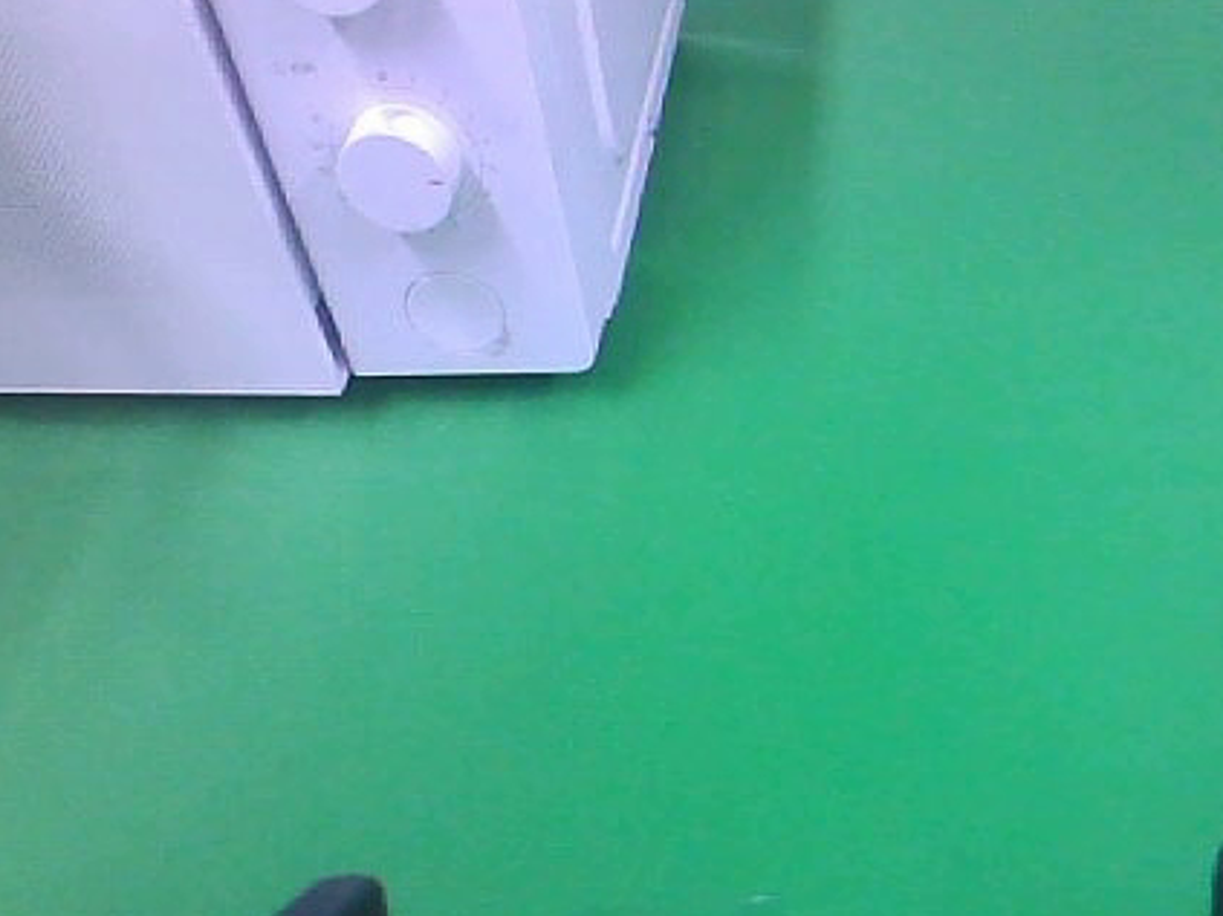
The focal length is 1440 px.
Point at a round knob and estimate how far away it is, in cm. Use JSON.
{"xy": [397, 163], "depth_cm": 45.0}
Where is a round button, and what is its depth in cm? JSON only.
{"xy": [455, 313], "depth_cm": 51.0}
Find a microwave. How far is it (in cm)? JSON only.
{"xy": [296, 169], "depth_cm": 47.0}
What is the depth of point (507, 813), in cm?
42.2
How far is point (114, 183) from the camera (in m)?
0.48
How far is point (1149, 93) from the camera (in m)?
0.65
